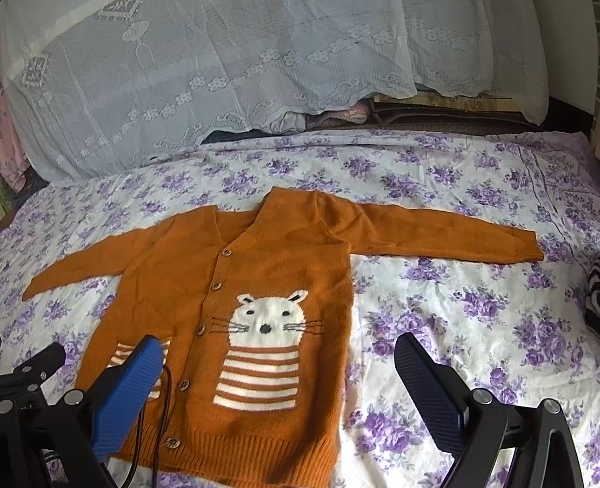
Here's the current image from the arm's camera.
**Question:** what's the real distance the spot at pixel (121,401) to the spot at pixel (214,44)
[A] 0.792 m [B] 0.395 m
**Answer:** A

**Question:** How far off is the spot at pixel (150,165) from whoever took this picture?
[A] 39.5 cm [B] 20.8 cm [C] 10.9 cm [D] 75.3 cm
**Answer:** D

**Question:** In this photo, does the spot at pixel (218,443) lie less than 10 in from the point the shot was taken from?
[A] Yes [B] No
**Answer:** A

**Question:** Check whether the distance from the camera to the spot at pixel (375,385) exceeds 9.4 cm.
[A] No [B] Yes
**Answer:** B

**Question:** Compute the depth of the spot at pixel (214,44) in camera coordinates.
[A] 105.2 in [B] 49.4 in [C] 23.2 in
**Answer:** C

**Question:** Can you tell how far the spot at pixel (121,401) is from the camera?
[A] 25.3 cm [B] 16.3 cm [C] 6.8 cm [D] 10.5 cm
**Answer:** C

